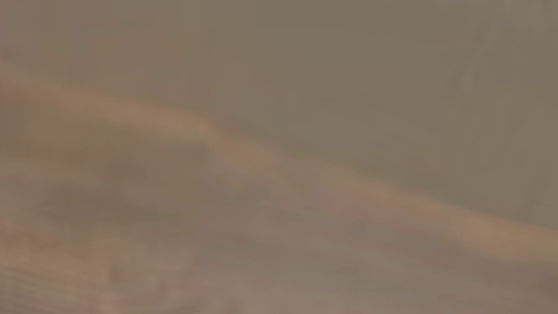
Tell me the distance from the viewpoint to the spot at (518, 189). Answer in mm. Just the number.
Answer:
667
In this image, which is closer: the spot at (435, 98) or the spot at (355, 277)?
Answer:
spot at (355, 277)
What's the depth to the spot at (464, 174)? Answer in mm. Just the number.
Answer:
666
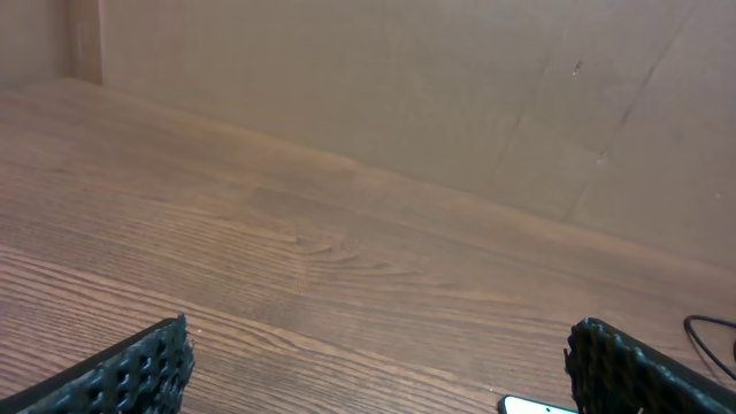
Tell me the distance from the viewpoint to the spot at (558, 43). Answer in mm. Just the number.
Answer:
522
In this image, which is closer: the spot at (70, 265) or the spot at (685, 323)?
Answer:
spot at (70, 265)
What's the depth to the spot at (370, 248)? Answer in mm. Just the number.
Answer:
423
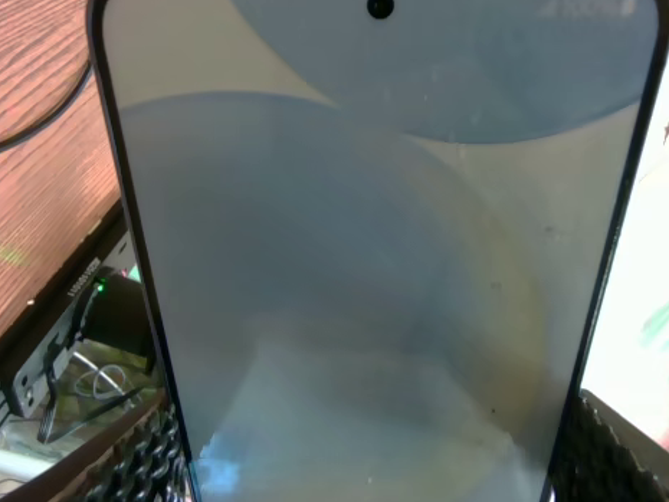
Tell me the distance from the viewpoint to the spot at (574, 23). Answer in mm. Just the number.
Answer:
59
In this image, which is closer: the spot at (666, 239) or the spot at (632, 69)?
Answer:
spot at (632, 69)
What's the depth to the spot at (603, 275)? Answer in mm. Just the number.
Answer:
72
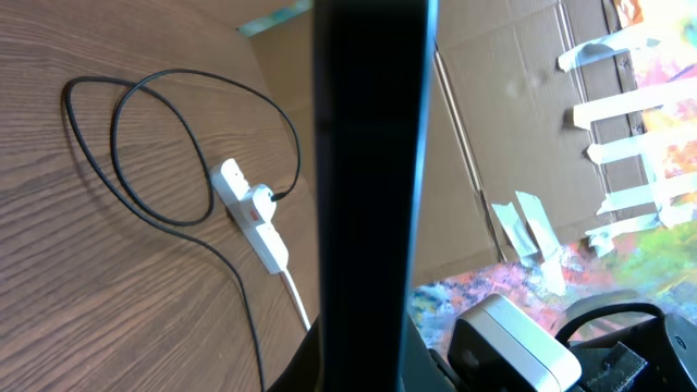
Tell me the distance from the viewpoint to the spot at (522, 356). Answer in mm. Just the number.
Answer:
138
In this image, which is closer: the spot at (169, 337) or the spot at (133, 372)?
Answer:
spot at (133, 372)
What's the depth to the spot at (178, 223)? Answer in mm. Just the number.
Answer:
416
